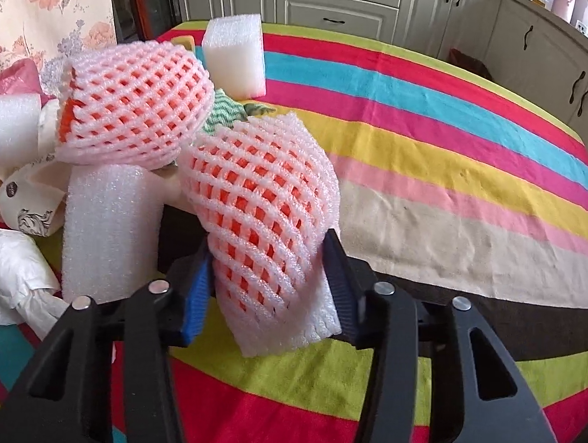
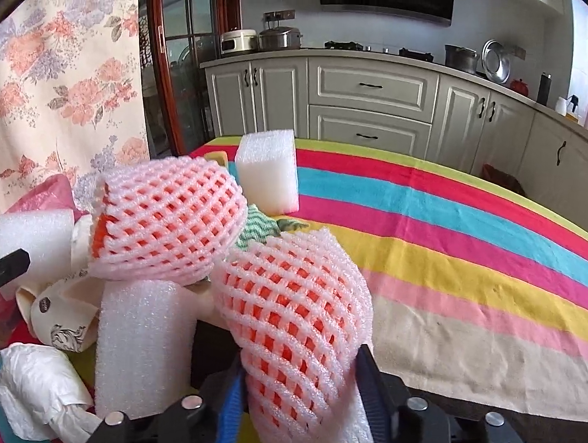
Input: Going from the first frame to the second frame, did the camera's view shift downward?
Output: No
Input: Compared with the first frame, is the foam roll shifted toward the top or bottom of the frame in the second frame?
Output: Bottom
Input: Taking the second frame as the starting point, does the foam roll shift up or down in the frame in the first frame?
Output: Up
